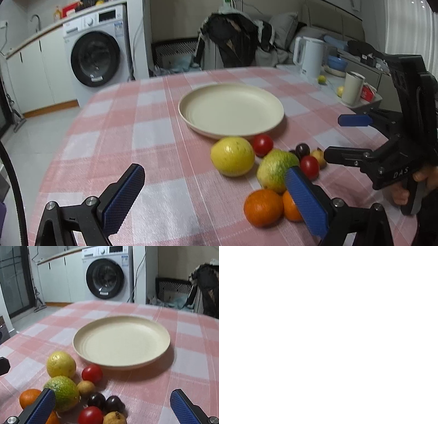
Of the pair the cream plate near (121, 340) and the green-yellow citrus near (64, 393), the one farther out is the cream plate.
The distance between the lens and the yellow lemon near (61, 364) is 187 mm.
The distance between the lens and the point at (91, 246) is 1351 mm.
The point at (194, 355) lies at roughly 236 mm from the camera.
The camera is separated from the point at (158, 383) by 189 mm.
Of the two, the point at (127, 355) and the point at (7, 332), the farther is the point at (7, 332).
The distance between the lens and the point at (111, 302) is 567 mm.
